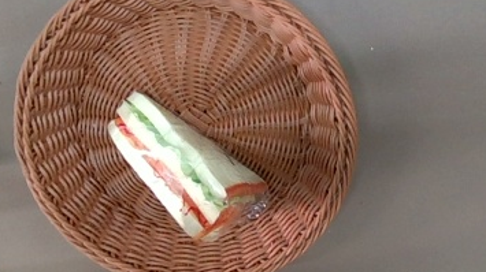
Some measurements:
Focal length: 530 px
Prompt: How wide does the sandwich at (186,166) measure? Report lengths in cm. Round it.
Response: Close to 6 centimetres.

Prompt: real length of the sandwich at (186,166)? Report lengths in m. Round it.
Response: It's about 0.14 metres long.

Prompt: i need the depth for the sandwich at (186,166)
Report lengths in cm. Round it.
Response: Close to 42 centimetres.

